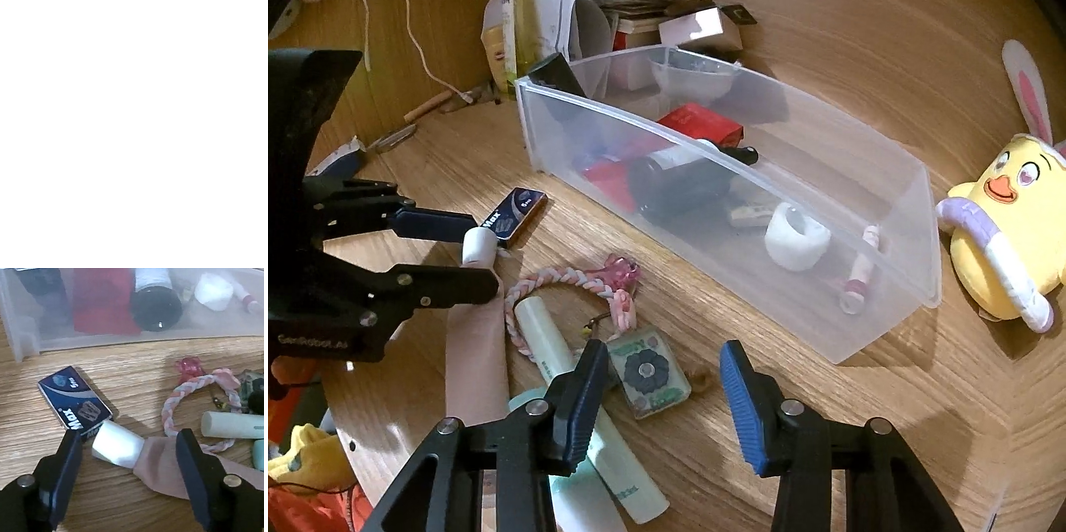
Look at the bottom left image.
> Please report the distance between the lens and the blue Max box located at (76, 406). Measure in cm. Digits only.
13.8
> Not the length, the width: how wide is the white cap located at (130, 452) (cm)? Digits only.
2.4
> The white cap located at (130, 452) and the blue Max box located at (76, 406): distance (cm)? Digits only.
4.5
